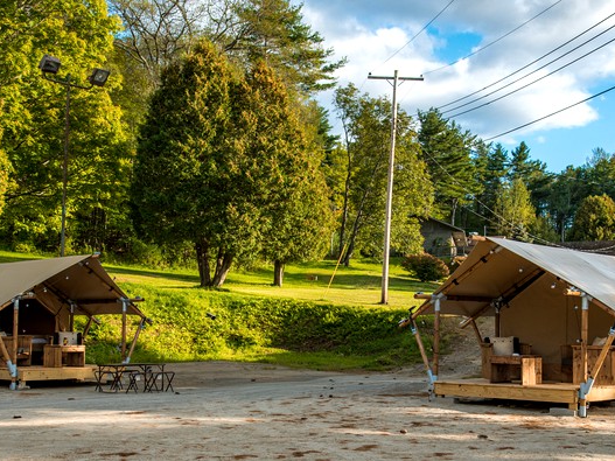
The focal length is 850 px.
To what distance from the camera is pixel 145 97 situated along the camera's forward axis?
151 ft

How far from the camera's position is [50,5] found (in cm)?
3405

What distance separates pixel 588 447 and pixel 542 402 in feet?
19.7

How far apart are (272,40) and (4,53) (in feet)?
65.2

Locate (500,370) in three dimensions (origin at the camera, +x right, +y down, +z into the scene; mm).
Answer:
(3786, 2755, 16860)

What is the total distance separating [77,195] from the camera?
34509mm

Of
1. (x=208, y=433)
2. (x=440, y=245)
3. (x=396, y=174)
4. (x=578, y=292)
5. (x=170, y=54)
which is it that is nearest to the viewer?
(x=208, y=433)

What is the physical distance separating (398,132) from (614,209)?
87.4 ft

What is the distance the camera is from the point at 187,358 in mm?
27569

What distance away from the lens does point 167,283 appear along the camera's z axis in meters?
36.4

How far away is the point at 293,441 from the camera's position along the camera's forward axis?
10.8 m

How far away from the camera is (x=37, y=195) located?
111ft

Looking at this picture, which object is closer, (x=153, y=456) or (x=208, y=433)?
(x=153, y=456)

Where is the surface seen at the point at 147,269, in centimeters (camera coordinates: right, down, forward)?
(-820, 198, 4363)

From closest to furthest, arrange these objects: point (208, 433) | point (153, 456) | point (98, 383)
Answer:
point (153, 456) < point (208, 433) < point (98, 383)

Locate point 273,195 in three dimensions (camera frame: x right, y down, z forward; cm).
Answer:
(-141, -146, 3548)

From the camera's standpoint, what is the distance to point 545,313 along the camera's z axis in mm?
18795

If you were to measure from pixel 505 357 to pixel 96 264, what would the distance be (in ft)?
32.5

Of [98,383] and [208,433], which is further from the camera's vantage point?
[98,383]

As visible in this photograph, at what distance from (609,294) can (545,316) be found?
10.5ft

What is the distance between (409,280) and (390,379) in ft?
90.1

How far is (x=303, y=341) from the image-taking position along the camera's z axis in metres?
30.8

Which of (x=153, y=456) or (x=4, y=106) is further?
(x=4, y=106)
